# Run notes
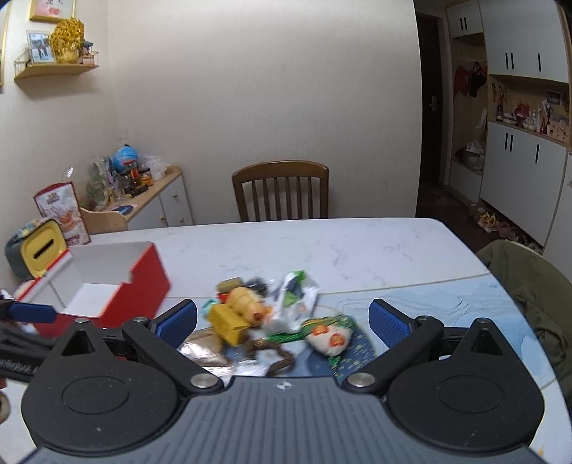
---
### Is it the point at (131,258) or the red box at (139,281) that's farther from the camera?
the point at (131,258)

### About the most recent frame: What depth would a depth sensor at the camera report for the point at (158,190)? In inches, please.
about 41.9in

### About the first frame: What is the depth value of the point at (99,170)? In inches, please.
about 38.7in

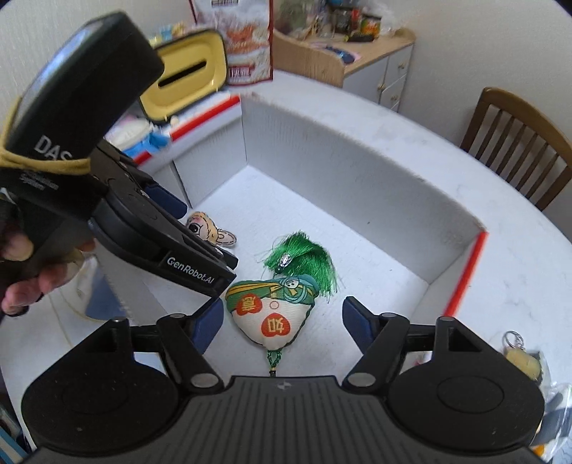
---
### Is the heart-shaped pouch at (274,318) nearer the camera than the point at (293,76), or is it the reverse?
the heart-shaped pouch at (274,318)

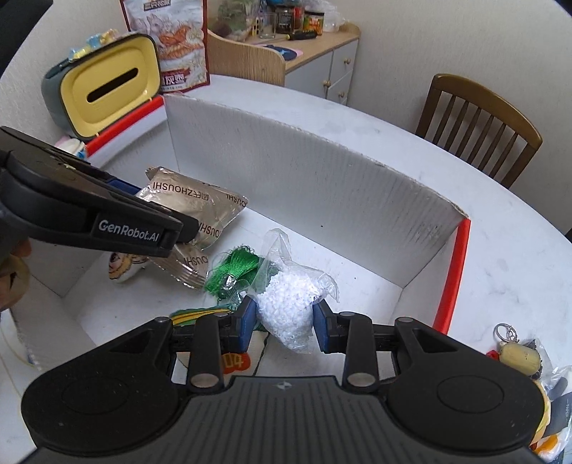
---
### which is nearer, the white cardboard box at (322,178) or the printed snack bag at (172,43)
the white cardboard box

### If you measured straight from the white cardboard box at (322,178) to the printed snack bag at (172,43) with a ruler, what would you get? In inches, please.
about 15.5in

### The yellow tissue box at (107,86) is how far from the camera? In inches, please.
about 11.4in

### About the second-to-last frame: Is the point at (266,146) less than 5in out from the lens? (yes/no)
no

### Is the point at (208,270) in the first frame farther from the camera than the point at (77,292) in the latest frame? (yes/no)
yes

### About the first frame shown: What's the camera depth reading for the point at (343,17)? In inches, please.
about 34.5in

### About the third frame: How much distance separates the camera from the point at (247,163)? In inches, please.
about 8.8in

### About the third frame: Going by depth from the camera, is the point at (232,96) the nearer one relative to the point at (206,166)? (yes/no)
no

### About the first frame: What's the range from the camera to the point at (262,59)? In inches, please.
about 40.2in

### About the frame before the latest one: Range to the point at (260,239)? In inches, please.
about 11.1in

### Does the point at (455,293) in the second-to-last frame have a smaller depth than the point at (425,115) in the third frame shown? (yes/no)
yes

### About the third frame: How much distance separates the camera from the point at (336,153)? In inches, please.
about 6.7in

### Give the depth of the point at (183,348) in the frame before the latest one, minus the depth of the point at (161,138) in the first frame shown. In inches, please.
-44.8in

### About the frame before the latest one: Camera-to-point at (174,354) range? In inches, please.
about 2.5in

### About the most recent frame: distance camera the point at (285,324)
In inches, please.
about 4.7in

